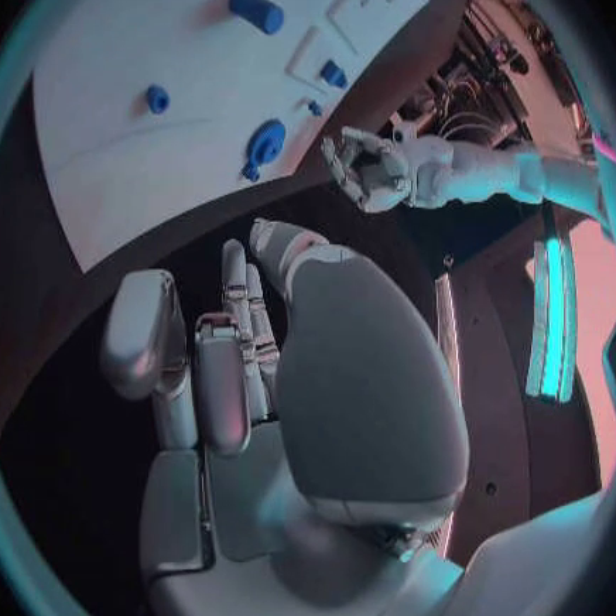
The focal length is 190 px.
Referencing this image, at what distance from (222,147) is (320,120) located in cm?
19.2

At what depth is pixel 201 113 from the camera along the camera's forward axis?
11.6 cm

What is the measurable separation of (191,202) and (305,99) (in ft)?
0.61

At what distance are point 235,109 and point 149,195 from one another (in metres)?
0.11

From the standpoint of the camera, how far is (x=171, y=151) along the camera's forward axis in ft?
0.40

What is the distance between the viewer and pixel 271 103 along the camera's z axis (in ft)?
0.55

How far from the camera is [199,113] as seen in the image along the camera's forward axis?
0.375ft

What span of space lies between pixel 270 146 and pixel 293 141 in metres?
0.08

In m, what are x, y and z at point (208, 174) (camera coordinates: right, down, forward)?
(-0.117, -0.127, 0.186)

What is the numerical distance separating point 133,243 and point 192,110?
144mm

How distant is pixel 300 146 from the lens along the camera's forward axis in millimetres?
298

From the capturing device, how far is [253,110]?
15.9 cm

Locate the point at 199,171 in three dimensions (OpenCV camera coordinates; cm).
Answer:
(-12.0, -12.2, 17.1)

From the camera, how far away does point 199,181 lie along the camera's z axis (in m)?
0.18

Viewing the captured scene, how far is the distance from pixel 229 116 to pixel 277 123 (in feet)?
0.25

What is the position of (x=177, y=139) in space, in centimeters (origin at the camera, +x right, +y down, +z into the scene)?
(-11.2, -11.7, 11.5)

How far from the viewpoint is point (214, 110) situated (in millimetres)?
123

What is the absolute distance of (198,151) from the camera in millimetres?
148
